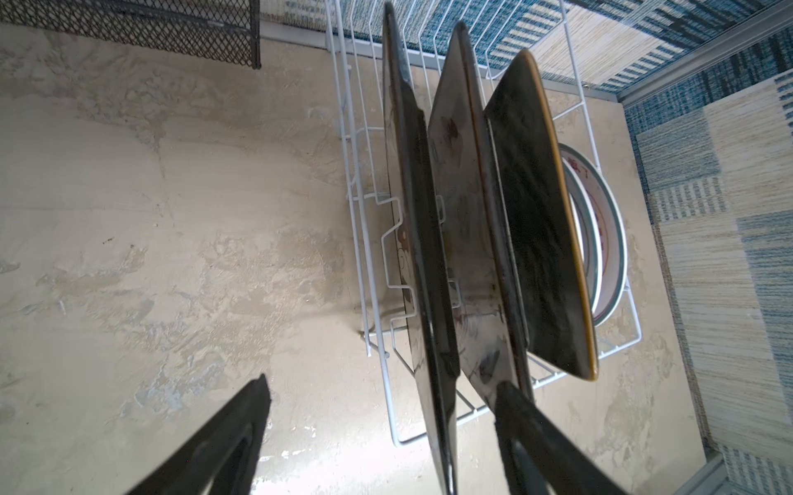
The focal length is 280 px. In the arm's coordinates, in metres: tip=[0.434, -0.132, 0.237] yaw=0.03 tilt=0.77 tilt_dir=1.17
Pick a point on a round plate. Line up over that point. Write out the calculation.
Round plate: at (601, 198)
Where the gripper would land: (300, 336)
Offset right in the image ≈ 0.216 m
Offset up in the image ≈ 0.109 m
Image right, in the arm's axes = (cos(yaw), sin(yaw)) = (cos(0.03), sin(0.03)) = (1.000, 0.030)
Image up, in the arm's axes = (-sin(yaw), cos(yaw)) = (-0.030, 1.000)
Move = offset right · image right + offset up · image up = 0.216 · (1.000, 0.030) + 0.109 · (-0.030, 1.000) = (0.213, 0.115) m
Goal = tip + move = (0.434, -0.132) + (0.213, 0.115) = (0.647, -0.017) m
Distance to move = √(0.213² + 0.115²) = 0.242 m
Lined up before moving (within 0.02 m)? 0.242 ≥ 0.02, so no
